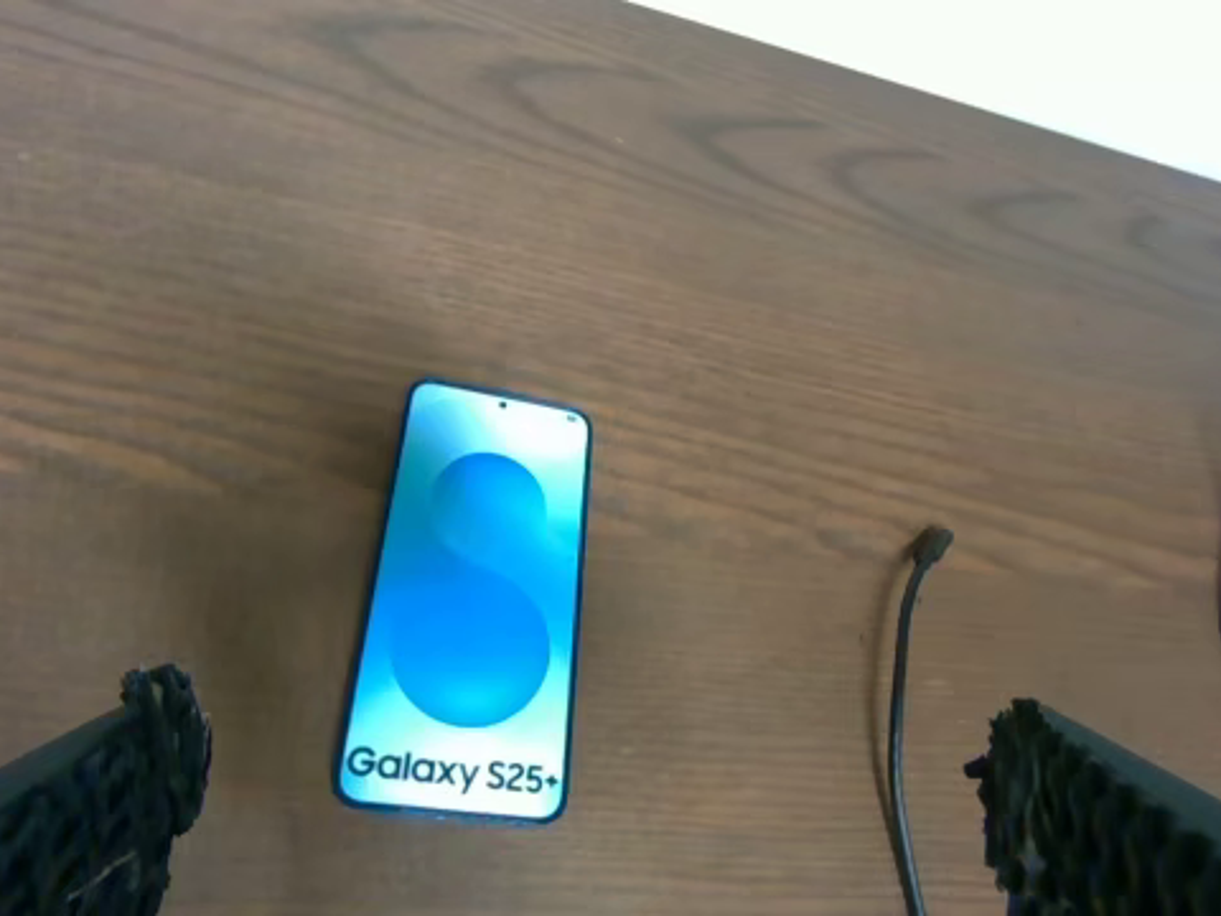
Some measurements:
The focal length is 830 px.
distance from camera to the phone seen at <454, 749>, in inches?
roughly 10.5 inches
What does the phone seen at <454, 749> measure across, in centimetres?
roughly 7.3 centimetres
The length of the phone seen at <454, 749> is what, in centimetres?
roughly 15.5 centimetres
